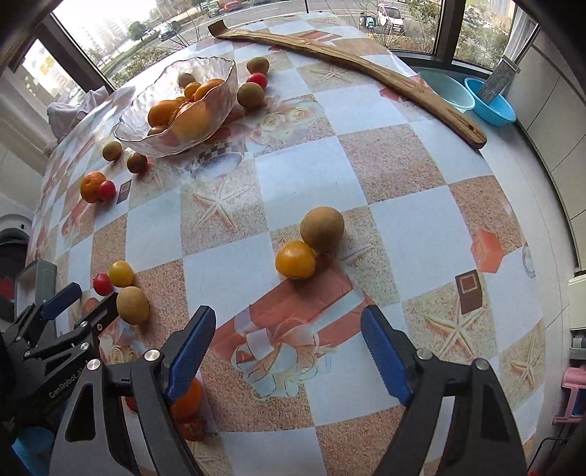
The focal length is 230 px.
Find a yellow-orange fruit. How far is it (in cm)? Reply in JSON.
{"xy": [295, 263], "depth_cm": 11.6}
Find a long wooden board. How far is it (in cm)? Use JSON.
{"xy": [351, 62], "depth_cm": 16.7}
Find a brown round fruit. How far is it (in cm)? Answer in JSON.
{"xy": [322, 229], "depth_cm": 11.7}
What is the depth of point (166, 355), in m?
0.07
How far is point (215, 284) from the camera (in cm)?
14.0
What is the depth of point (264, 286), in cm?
13.4
